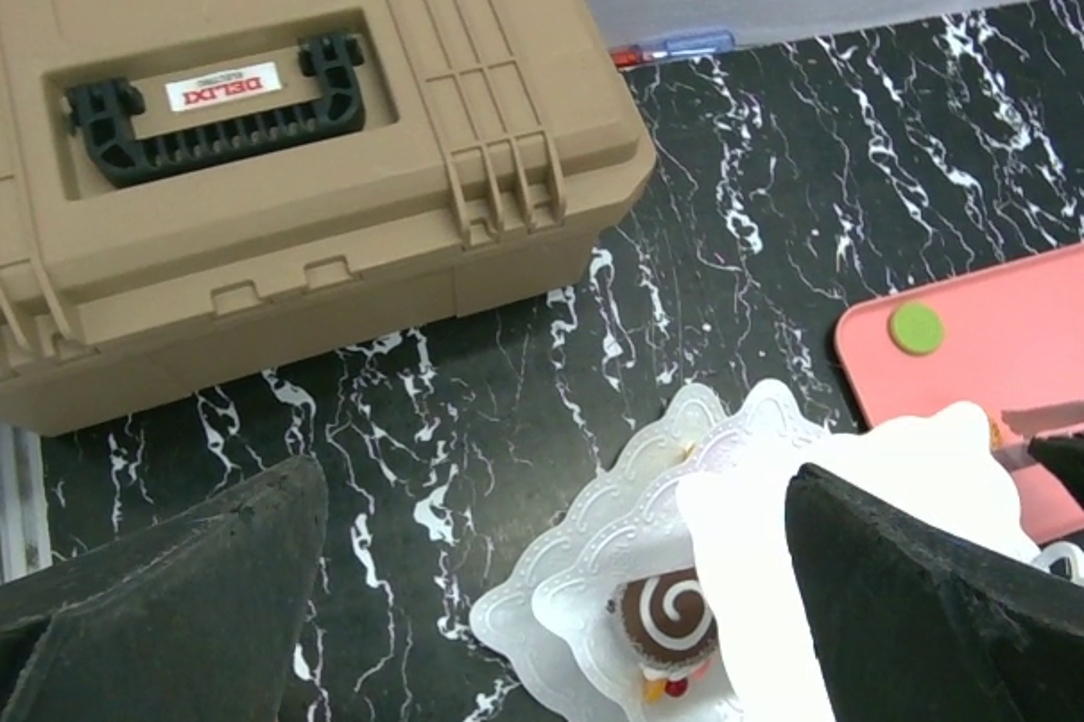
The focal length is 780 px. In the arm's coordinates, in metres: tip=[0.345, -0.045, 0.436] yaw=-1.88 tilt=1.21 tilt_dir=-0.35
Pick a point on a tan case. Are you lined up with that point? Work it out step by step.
Tan case: pixel (43, 296)
Where the gripper would land, going straight down: (488, 592)
Gap right in the picture ~ -0.223 m
Gap up in the picture ~ 0.123 m
Picture right, in the arm's axes = (cos(yaw), sin(yaw)) = (cos(-1.88), sin(-1.88)) = (-0.304, -0.953)
Picture up, in the arm's axes = (-sin(yaw), cos(yaw)) = (0.953, -0.304)
Move = gap right * picture right + gap up * picture up = -0.223 * (-0.304, -0.953) + 0.123 * (0.953, -0.304) = (0.185, 0.175) m
Target = tip + move = (0.345, -0.045) + (0.185, 0.175) = (0.530, 0.130) m
Length of the move = sqrt(0.185**2 + 0.175**2) = 0.255 m
Lined up (within 0.02 m)? 0.255 >= 0.02, so no
